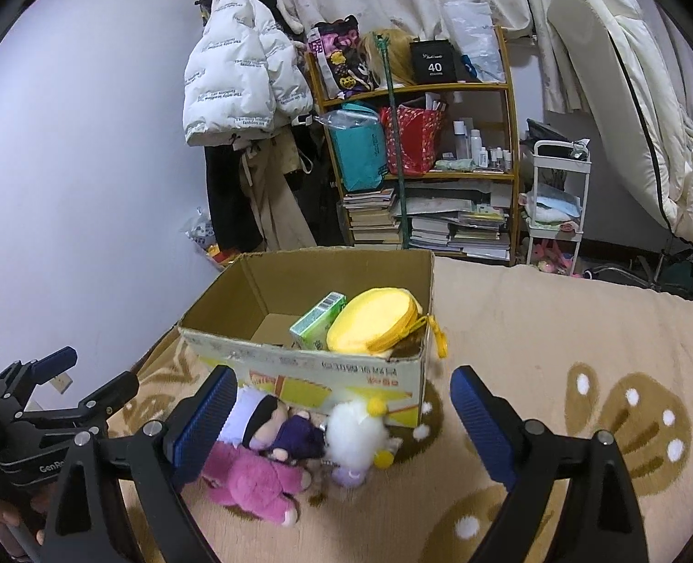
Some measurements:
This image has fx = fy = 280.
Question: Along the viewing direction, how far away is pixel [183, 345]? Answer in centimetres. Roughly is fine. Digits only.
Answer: 44

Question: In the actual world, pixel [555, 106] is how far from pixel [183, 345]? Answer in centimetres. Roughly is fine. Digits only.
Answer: 137

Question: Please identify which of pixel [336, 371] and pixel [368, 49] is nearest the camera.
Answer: pixel [336, 371]

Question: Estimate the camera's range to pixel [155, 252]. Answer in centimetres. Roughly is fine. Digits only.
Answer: 100

